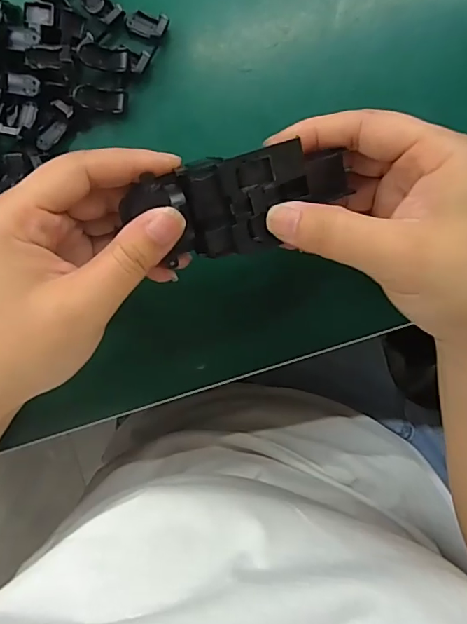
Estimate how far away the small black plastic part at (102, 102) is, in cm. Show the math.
Edges: (71, 96), (126, 104)
Real size ≈ 3.1 cm
Apparent size = √((126 - 71)² + (104 - 96)²) = 56 px
Focal length ≈ 480 px
Distance from the camera = focal length × real size / apparent size = 480 × 3.1 / 56 = 26.6 cm
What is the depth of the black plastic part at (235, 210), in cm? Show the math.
Edges: (121, 225), (346, 172)
Real size ≈ 10.1 cm
Apparent size = √((346 - 121)² + (225 - 172)²) = 231 px
Distance from the camera = focal length × real size / apparent size = 480 × 10.1 / 231 = 21.0 cm
